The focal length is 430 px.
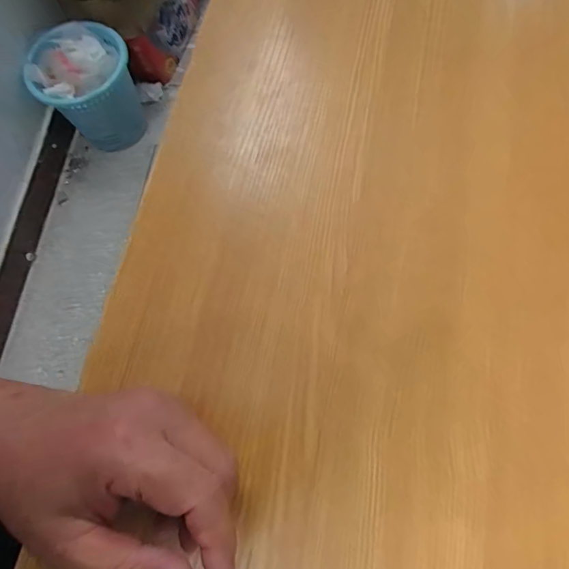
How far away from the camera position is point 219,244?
299 mm

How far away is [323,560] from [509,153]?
0.923 ft

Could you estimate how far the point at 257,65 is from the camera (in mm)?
341

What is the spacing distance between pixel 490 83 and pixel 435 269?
15.7cm

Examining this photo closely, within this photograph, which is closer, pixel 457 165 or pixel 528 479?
pixel 528 479

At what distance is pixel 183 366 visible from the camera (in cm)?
27.0

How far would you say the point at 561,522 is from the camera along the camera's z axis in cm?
22.5

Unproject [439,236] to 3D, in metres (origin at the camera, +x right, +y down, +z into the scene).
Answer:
(0.100, -0.031, 0.276)

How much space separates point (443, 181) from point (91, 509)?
0.900 ft

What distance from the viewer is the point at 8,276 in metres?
1.143

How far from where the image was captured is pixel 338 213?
0.961 ft

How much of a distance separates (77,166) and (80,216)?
0.181m

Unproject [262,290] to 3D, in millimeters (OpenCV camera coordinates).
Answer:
(-15, 4, 284)

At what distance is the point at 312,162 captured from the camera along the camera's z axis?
306 millimetres

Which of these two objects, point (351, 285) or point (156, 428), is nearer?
point (156, 428)

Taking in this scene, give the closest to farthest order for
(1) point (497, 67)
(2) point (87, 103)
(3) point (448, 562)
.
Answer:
1. (3) point (448, 562)
2. (1) point (497, 67)
3. (2) point (87, 103)

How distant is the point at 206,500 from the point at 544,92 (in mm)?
347

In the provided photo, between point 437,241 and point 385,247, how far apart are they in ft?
0.108

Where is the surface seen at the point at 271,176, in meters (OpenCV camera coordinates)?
(-0.010, -0.078, 0.305)

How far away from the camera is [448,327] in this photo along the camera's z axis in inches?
10.29

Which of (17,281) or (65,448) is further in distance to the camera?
(17,281)

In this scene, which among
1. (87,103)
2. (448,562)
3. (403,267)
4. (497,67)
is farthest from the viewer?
(87,103)

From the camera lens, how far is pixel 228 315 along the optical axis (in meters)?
0.283
